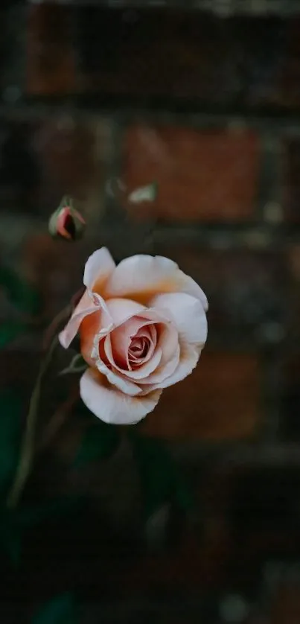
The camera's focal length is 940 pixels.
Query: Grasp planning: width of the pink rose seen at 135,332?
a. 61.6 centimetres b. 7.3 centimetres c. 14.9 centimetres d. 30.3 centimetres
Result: b
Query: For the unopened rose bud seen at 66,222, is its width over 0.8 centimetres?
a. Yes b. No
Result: a
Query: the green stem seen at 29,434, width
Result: 0.6 centimetres
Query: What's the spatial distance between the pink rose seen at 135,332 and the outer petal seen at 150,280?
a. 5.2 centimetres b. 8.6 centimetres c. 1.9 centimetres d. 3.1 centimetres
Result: d
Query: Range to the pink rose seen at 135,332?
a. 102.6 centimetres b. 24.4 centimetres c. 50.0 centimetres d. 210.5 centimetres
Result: c
